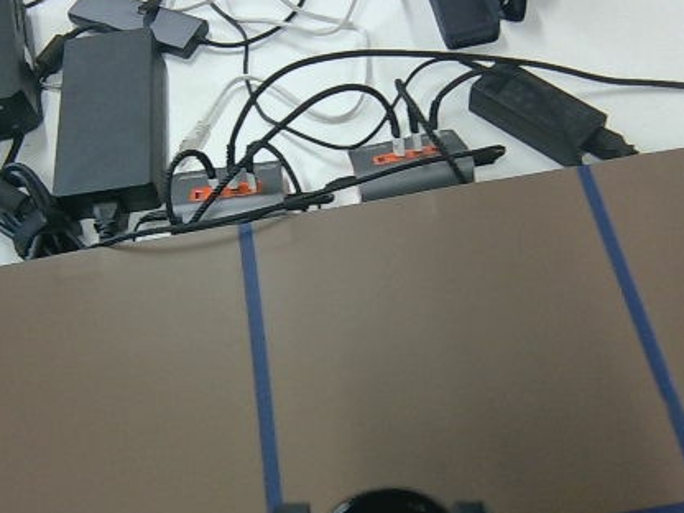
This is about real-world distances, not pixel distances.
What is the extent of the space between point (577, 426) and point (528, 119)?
275 mm

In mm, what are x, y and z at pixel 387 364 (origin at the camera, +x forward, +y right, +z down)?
(480, 28, 68)

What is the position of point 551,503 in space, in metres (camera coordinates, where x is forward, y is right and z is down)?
(0.432, 0.119, 0.140)

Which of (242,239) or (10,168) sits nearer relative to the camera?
(242,239)

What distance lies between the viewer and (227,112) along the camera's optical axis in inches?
27.17

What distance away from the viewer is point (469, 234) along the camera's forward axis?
1.714 ft

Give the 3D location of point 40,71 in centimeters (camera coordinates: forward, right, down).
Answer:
(70.9, -28.3, -17.4)

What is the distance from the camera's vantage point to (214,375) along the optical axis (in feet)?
1.583

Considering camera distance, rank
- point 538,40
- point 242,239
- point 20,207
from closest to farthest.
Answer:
point 242,239
point 20,207
point 538,40

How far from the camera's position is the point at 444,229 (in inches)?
20.68

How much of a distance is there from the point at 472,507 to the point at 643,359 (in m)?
0.356

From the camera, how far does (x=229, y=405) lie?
0.472 metres

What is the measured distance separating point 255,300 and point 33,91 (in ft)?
1.116

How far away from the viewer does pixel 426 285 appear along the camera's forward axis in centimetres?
50.5

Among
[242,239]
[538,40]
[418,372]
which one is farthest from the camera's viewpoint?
[538,40]

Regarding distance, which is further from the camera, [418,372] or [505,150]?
[505,150]

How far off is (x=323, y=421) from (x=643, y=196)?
269mm

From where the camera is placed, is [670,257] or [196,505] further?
[670,257]

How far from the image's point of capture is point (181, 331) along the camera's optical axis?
499mm

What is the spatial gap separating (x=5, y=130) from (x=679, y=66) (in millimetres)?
602

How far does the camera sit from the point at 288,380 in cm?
47.8

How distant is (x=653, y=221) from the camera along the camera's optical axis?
519 mm

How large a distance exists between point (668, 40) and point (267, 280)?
0.446 meters
